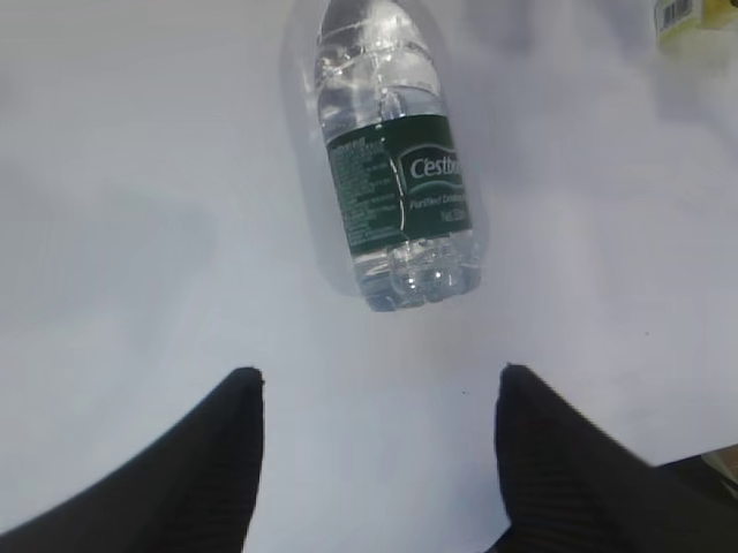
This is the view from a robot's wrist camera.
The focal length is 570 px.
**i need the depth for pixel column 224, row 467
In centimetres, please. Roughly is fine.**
9 cm

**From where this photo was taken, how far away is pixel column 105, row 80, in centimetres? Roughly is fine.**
29 cm

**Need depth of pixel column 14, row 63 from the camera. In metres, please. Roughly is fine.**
0.29 m

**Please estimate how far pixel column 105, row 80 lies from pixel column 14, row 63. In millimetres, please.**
46 mm

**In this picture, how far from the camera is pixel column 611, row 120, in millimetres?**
307 mm

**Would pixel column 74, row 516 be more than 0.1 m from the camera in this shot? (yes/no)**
no

